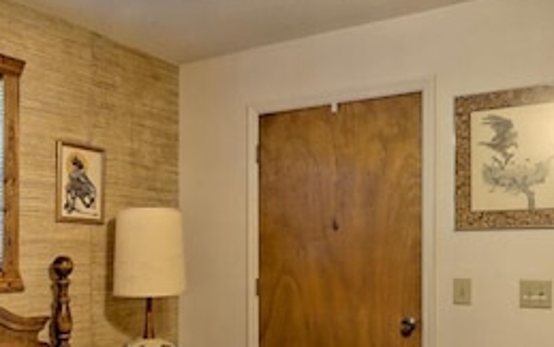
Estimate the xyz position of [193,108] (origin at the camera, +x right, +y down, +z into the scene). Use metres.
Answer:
(-0.53, -0.39, 4.12)

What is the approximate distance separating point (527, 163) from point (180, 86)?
2.08 meters

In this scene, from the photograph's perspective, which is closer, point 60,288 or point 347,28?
point 60,288

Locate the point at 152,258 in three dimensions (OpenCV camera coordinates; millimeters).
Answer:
(-640, 437, 3313)

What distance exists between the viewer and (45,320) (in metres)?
2.95

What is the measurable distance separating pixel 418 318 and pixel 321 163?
3.16ft

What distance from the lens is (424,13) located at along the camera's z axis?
3.45 meters

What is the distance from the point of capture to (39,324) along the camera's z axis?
290 centimetres

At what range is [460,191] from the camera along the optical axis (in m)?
3.28

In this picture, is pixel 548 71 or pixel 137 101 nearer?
pixel 548 71

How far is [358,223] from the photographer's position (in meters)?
3.53

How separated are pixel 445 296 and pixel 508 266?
12.6 inches

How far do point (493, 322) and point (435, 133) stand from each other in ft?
3.11

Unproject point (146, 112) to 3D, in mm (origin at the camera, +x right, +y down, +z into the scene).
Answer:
(-773, -347, 3874)

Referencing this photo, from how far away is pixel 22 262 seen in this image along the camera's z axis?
2.99 meters

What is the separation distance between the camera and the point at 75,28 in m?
3.43

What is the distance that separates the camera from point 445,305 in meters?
3.26

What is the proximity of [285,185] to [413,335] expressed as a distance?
1.08 metres

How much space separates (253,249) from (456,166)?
3.98 feet

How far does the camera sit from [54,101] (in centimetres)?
326
